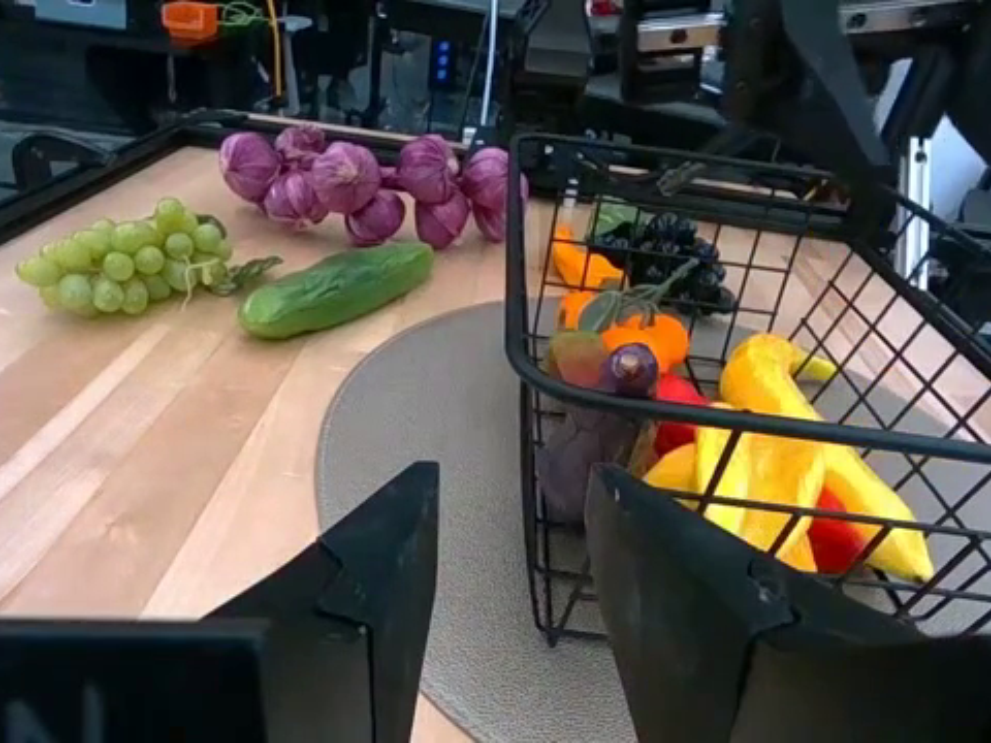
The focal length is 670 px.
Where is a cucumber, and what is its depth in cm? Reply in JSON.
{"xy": [337, 285], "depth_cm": 42.8}
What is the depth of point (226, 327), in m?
0.432
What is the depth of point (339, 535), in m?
0.077
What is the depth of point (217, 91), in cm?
206.3
